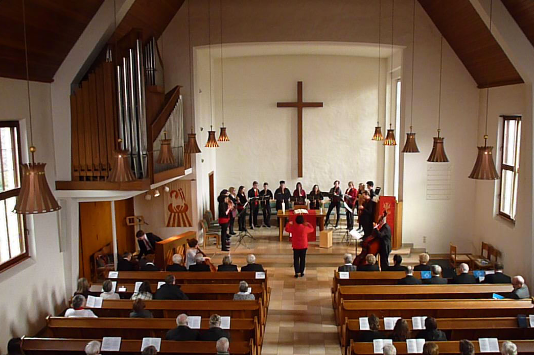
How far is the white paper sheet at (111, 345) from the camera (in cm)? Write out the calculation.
Opposite edges: (101, 344), (120, 344)
Physical span ≈ 23.5 cm
Span in pixels = 120 - 101 = 19 px
Focal length ≈ 500 px
Depth = focal length * physical span / span in pixels = 500 * 23.5 / 19 = 618.4 cm
